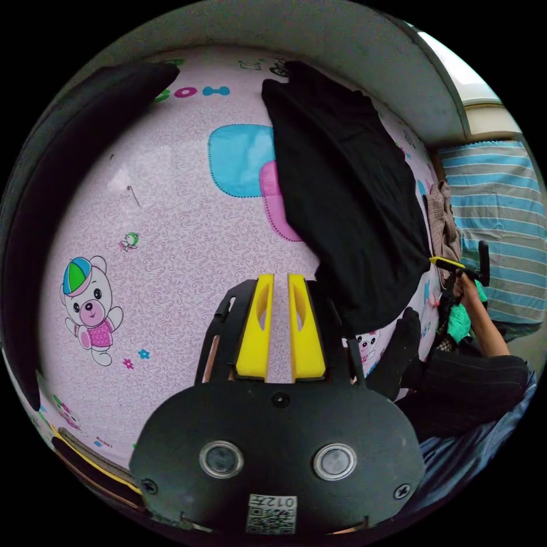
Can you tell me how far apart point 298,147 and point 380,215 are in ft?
0.582

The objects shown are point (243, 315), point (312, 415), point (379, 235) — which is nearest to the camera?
point (312, 415)

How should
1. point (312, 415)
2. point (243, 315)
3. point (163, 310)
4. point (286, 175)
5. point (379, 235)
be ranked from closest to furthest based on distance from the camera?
point (312, 415)
point (243, 315)
point (163, 310)
point (286, 175)
point (379, 235)

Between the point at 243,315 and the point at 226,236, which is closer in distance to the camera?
the point at 243,315

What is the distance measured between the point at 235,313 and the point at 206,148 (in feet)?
0.629

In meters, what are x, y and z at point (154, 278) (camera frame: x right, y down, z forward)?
(-0.123, 0.001, 0.136)

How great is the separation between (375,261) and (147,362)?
0.359m

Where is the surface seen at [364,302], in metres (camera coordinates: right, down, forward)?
(0.147, 0.039, 0.238)

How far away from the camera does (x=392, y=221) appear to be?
0.262 metres

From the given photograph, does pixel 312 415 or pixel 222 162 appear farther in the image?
pixel 222 162

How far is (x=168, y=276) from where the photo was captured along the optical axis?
142mm

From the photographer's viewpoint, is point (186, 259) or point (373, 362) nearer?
point (186, 259)

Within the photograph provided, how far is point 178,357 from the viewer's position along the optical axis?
0.484 ft

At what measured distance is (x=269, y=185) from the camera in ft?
0.575

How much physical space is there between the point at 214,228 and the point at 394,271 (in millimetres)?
319

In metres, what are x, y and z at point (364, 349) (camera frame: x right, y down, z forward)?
(0.172, 0.136, 0.260)

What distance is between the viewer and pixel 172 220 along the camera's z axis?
0.458 feet

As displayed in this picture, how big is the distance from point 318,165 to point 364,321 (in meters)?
0.258

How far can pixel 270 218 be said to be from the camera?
0.179m

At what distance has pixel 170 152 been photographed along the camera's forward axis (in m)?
0.128

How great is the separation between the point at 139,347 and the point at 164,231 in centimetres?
13.1

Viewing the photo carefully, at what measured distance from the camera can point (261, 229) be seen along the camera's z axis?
175 millimetres

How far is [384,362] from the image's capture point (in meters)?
0.276
